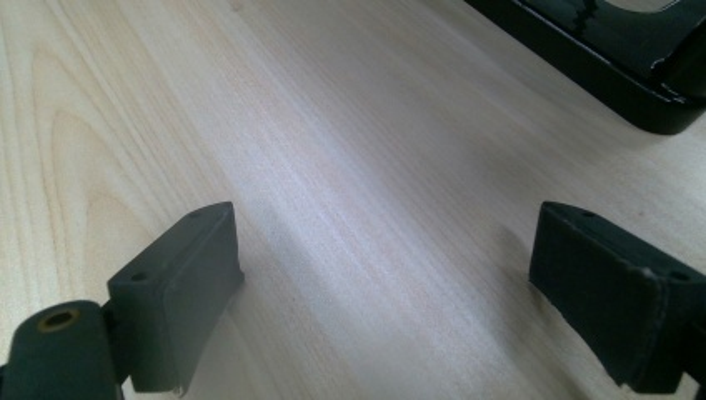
point x=373, y=314 further from lens than point x=198, y=117
no
Q: distance between point x=198, y=117 and point x=385, y=130?
approx. 6.7cm
What is the depth value of point x=39, y=200?
approx. 11.4cm
Which one's nearer, point x=385, y=130 or point x=485, y=252?
point x=485, y=252
Work out how far point x=278, y=327 is from the camera's viewpoint.
approx. 9.5cm
depth from camera for point x=427, y=350
approx. 9.1cm
Measure the straight-line distance from point x=427, y=350 to point x=373, y=314.
approx. 1.6cm
